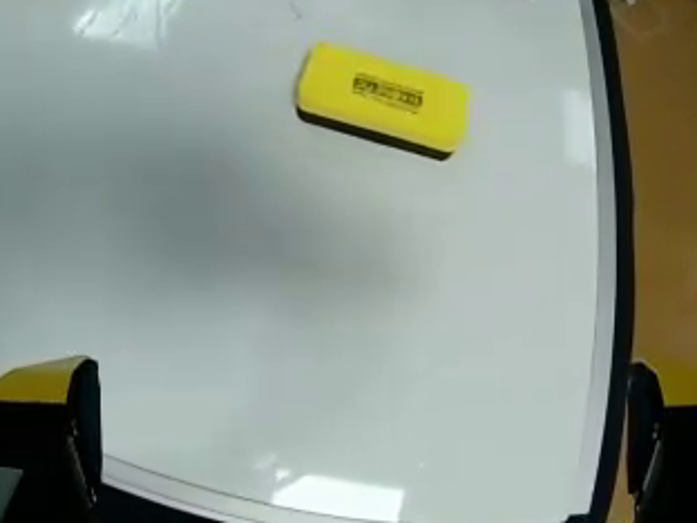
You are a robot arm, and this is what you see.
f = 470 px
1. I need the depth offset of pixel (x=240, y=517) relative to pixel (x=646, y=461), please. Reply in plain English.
by 169 millimeters
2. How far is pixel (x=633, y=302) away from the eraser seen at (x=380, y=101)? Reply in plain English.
Straight line: 238 millimeters.
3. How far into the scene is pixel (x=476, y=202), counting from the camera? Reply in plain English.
Depth: 304 millimeters.
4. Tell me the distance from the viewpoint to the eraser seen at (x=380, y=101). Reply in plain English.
Depth: 281 millimeters.
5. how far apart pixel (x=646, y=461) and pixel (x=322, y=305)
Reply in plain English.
It's about 217 millimeters.
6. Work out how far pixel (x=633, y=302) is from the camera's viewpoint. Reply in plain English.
Somewhere near 308 millimeters.
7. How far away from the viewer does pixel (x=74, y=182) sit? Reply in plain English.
Maybe 264 millimeters.
